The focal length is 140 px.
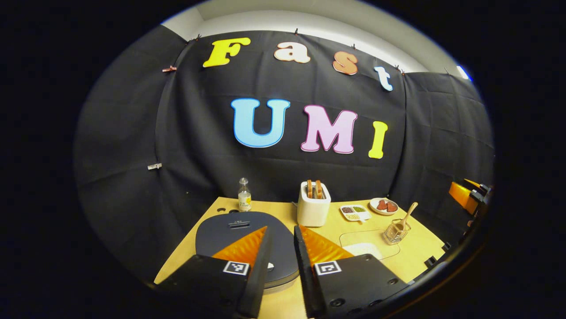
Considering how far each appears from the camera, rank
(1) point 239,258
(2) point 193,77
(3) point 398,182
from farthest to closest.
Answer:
(3) point 398,182 → (2) point 193,77 → (1) point 239,258

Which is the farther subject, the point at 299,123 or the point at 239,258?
the point at 299,123

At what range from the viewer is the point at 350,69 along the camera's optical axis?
0.696 m

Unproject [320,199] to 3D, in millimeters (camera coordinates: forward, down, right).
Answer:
(536, 169, 151)

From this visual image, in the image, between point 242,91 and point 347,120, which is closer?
point 242,91

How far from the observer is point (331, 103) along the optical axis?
2.490ft

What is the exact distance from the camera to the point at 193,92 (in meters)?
0.649

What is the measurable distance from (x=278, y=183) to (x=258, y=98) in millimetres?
577

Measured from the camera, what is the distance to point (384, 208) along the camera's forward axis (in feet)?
2.117

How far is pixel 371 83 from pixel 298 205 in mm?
1052

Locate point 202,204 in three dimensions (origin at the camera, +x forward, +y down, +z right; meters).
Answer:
(0.810, 0.322, -0.542)

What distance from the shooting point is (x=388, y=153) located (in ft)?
2.790

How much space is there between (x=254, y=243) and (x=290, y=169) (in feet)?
2.367

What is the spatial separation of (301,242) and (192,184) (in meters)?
0.887

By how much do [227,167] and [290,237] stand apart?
0.607 meters

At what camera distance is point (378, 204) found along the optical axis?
2.377ft

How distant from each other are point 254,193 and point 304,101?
68.5cm

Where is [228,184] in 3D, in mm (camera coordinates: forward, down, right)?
(783, 147, -318)

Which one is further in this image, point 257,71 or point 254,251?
point 257,71

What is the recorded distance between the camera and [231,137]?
2.460 feet

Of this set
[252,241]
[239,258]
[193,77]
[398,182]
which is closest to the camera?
[239,258]

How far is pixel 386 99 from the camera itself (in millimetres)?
749

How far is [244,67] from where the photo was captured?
0.666 meters
